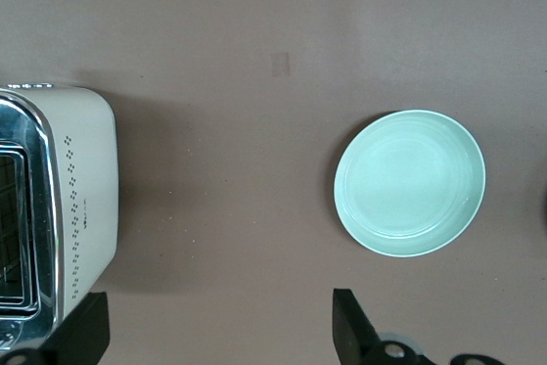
Q: If a wipe transition reveals the image starting from the left edge, is the gripper revealed before or after the toaster?
A: after
Q: If this picture were projected onto a screen, which side would the toaster be on for the audience in front: right or left?
A: left
Q: If this photo were printed as a transparency, would the mint-green plate at <410, 178> appear on the right or left when viewed face-up?
A: right
